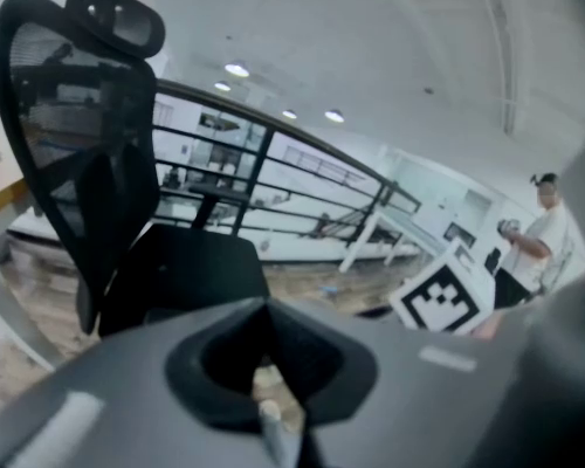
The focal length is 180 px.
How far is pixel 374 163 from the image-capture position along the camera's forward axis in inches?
215.40

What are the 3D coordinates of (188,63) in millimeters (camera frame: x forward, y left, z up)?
(3082, 2768, 4812)

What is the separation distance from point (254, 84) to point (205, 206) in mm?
6125

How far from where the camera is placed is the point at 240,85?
436.0 centimetres

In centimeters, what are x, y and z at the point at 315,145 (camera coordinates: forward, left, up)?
(108.7, -16.4, 57.9)

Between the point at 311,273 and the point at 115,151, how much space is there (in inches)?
61.08

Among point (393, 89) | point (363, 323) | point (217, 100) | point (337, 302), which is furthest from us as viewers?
point (393, 89)

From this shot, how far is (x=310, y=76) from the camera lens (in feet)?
11.55

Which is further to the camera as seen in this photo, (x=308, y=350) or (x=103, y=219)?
(x=103, y=219)

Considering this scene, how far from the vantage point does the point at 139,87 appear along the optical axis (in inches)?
10.42

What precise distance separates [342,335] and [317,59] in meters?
4.79

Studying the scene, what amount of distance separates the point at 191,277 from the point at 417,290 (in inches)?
21.30

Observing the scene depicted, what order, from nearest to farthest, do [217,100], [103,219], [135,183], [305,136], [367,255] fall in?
1. [103,219]
2. [135,183]
3. [217,100]
4. [305,136]
5. [367,255]

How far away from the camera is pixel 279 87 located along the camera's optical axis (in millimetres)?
4271

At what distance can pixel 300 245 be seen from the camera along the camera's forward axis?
1.69 meters

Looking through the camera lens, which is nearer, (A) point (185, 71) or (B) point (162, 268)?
(B) point (162, 268)

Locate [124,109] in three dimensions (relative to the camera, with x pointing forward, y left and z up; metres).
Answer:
(0.234, 0.380, 0.284)

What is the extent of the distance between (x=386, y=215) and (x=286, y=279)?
1.01 m

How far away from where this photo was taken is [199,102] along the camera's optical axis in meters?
0.64

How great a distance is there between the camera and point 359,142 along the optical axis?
17.220 ft

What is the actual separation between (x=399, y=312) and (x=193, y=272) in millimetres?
541

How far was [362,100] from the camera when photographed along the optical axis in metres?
3.77
